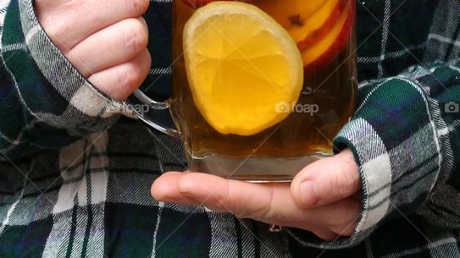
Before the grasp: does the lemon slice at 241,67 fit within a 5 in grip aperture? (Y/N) Y
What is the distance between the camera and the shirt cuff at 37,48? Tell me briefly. About 32 in.
